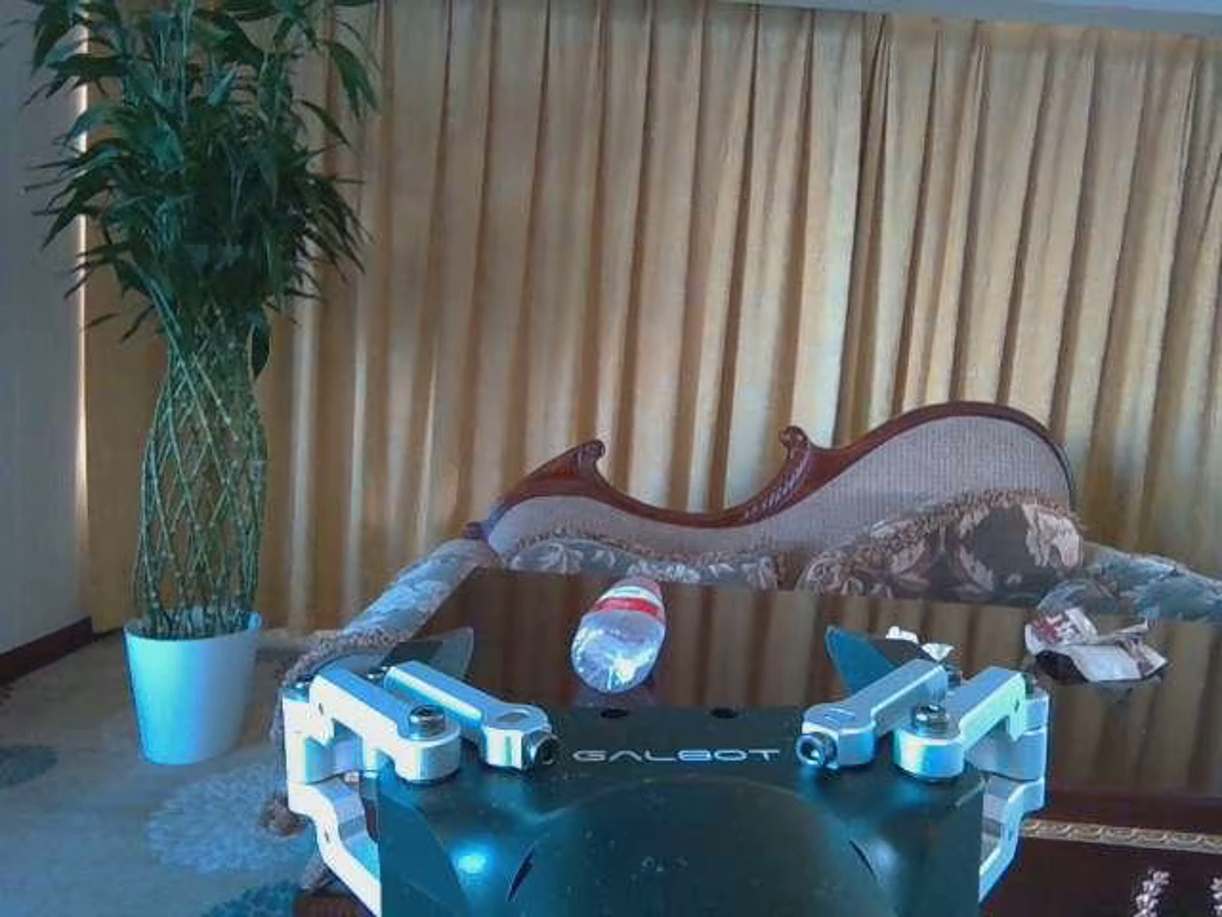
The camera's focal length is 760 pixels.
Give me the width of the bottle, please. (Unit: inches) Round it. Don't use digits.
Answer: Three inches.
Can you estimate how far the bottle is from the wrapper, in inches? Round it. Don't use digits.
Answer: Nineteen inches.
